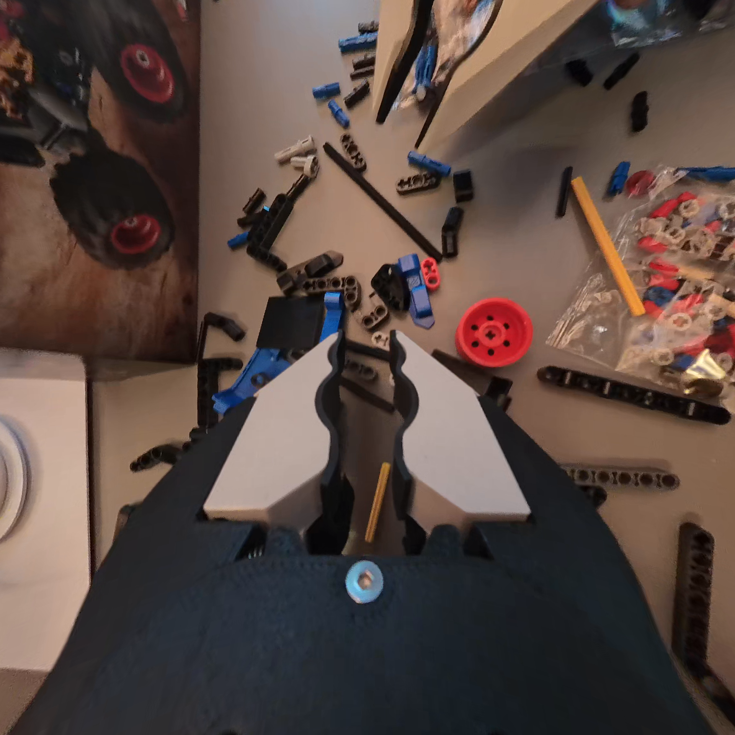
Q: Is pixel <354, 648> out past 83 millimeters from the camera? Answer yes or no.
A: No.
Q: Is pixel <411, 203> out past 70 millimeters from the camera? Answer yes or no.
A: Yes.
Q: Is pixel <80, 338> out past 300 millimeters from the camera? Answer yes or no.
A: No.
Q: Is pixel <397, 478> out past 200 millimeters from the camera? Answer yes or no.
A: No.
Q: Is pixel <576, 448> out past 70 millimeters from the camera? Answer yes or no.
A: Yes.
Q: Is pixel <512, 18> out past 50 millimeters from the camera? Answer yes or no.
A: Yes.
